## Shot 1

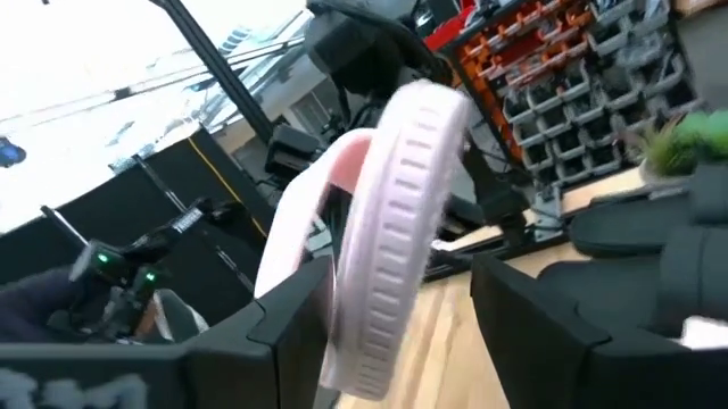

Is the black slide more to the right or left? right
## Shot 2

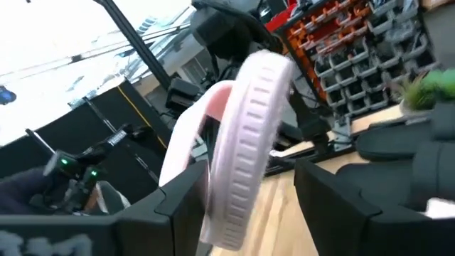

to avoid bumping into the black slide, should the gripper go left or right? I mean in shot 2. left
